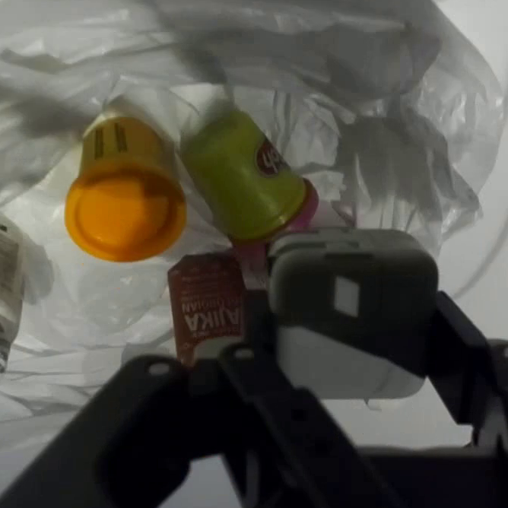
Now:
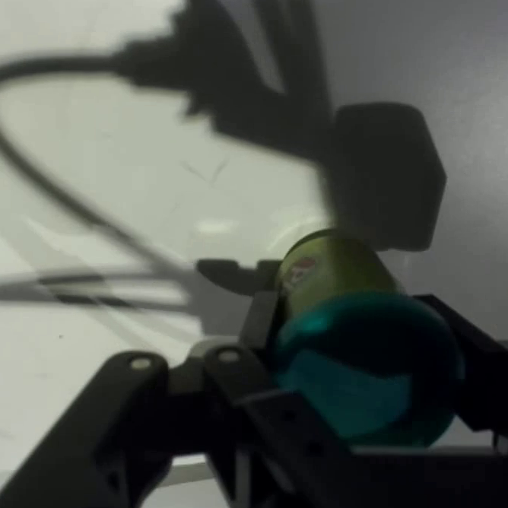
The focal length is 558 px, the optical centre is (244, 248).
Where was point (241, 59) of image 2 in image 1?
out of view
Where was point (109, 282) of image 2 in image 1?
out of view
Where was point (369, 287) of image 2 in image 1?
moved
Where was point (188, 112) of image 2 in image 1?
out of view
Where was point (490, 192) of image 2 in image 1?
out of view
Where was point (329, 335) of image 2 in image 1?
moved
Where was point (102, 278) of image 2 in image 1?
out of view
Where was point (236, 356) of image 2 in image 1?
on the gripper
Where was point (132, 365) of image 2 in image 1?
on the gripper
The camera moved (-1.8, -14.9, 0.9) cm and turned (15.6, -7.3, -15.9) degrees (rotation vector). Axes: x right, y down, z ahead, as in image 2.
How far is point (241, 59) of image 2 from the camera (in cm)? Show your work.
Match in image 1: out of view, so can't triangulate
Estimated depth ≈ 16.6 cm
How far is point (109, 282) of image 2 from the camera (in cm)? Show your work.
Match in image 1: out of view, so can't triangulate
Estimated depth ≈ 20.4 cm
